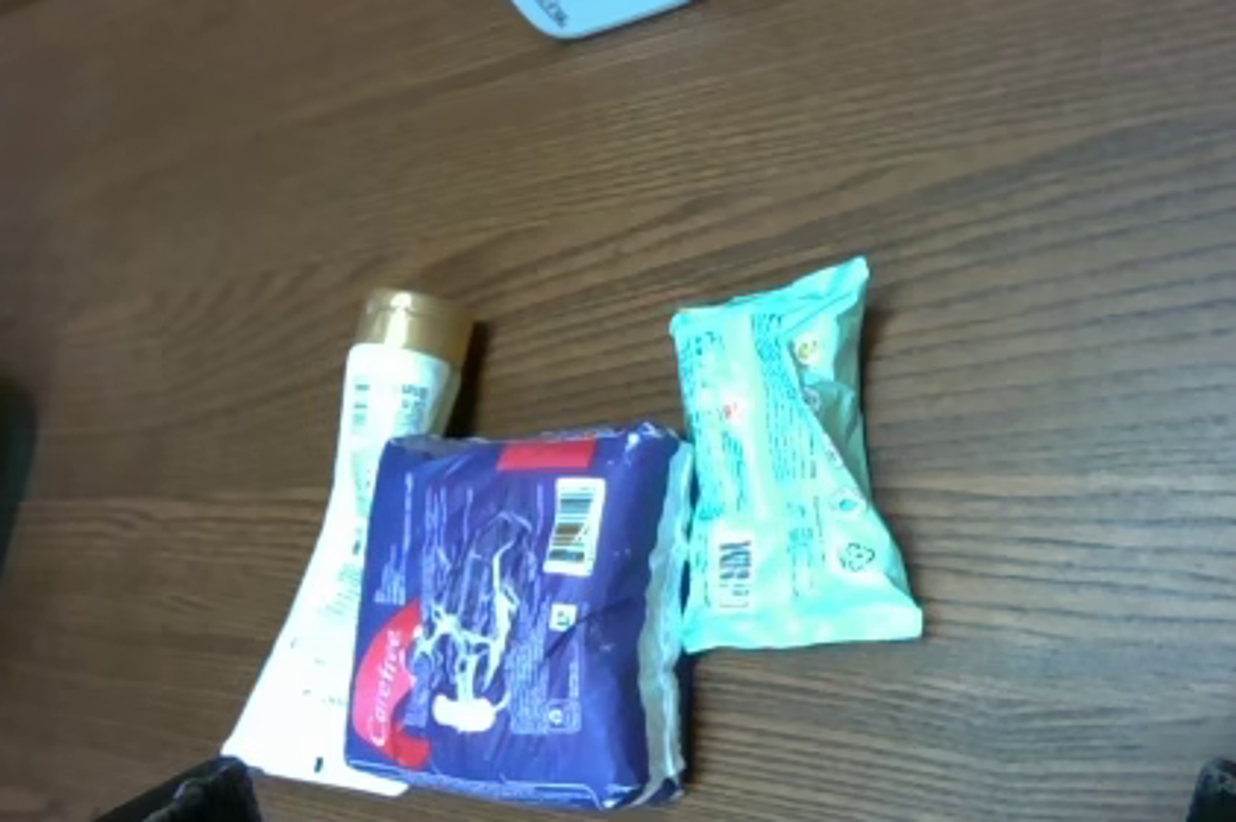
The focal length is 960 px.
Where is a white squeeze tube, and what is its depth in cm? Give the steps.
Location: (386, 394)
Edge pixels: (312, 782), (403, 291)
Size in pixels = √((403 − 312)² + (782 − 291)²) = 499 px
Physical size ≈ 20.9 cm
Depth = focal length × physical size / size in pixels = 960 × 20.9 / 499 = 40.2 cm
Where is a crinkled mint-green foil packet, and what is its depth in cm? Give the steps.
Location: (788, 468)
Edge pixels: (749, 296), (805, 644)
Size in pixels = √((805 − 749)² + (644 − 296)²) = 352 px
Physical size ≈ 12.2 cm
Depth = focal length × physical size / size in pixels = 960 × 12.2 / 352 = 33.3 cm
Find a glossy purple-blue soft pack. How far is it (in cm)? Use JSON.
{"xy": [521, 615], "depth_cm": 32.0}
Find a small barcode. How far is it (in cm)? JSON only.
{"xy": [571, 526], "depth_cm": 32.1}
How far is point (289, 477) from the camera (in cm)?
47.4
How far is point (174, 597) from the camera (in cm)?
49.5
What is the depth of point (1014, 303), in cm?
32.8
